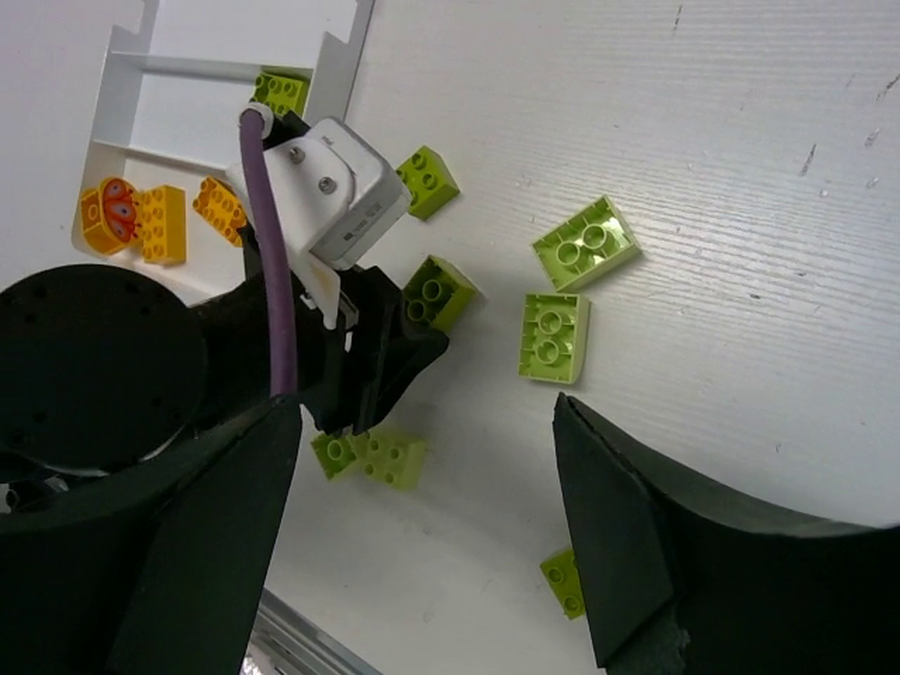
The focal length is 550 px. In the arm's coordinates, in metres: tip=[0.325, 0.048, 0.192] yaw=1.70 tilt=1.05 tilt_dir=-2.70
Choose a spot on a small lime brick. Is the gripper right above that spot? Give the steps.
Small lime brick: pixel (595, 239)
Going straight down, the gripper lands at: (593, 399)
Gap right in the picture ≈ 0.006 m
Gap up in the picture ≈ 0.086 m
Picture right, in the arm's axes = (cos(yaw), sin(yaw)) = (cos(1.70), sin(1.70)) = (-0.129, 0.992)
Picture up, in the arm's axes = (-sin(yaw), cos(yaw)) = (-0.992, -0.129)
Move = gap right · picture right + gap up · picture up = 0.006 · (-0.129, 0.992) + 0.086 · (-0.992, -0.129) = (-0.086, -0.005) m
Target = tip + move = (0.325, 0.048) + (-0.086, -0.005) = (0.239, 0.043) m
Distance to move = √((-0.086)² + (-0.005)²) = 0.086 m
Lined up (within 0.02 m)? 0.086 ≥ 0.02, so no
